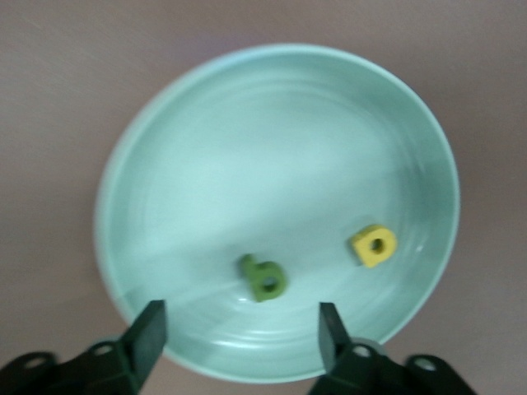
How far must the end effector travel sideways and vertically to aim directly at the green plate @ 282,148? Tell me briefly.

Roughly 21 millimetres to the right and 86 millimetres up.

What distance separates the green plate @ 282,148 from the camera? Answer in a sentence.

Its depth is about 179 millimetres.

